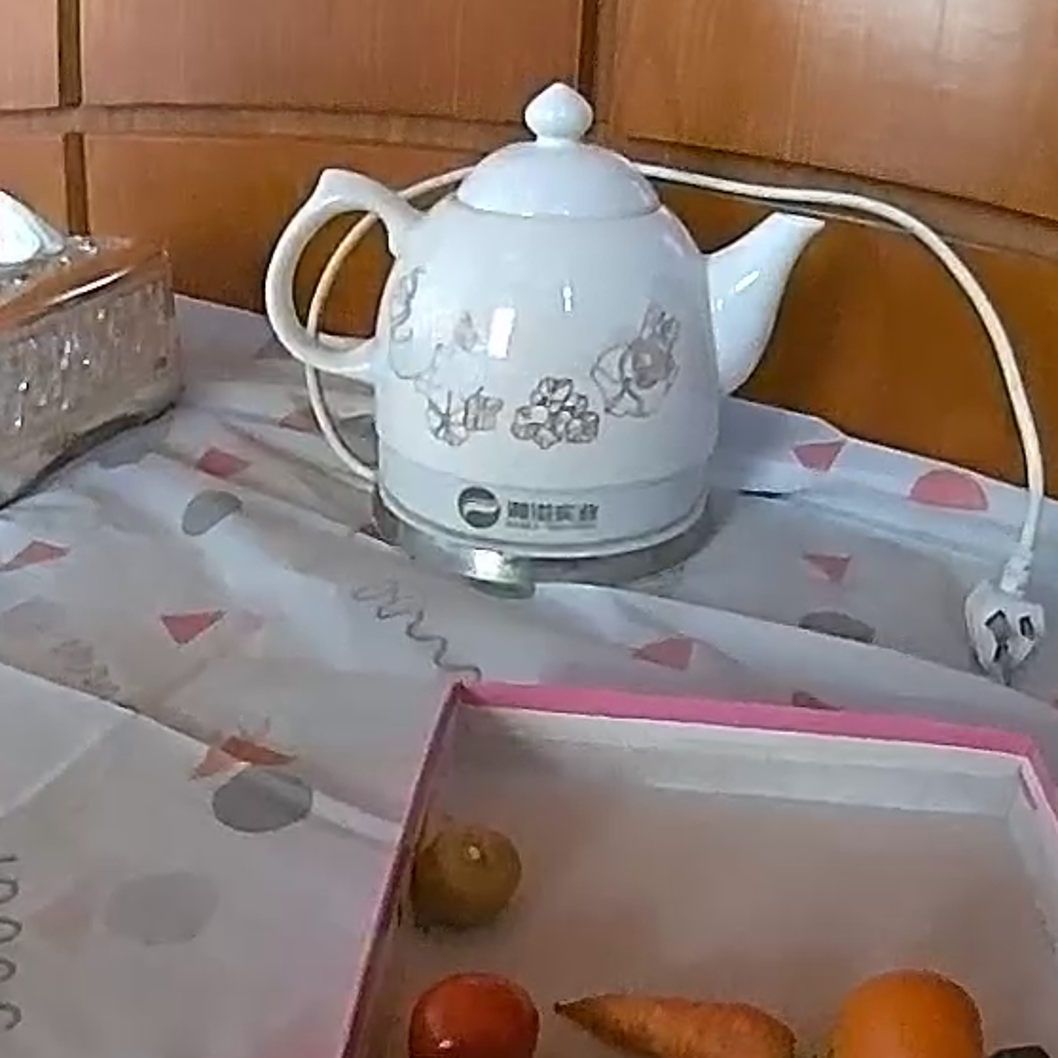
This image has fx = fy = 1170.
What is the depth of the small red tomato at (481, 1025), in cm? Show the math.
Physical span ~ 2.8 cm
Edges: (413, 1008), (536, 1040)
Apparent span = sqrt((536 - 413)**2 + (1040 - 1008)**2) = 127 px
Distance = focal length * physical span / apparent span = 1170 * 2.8 / 127 = 25.8 cm
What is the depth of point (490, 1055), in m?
0.243
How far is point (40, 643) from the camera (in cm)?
42.1
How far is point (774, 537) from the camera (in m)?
0.511
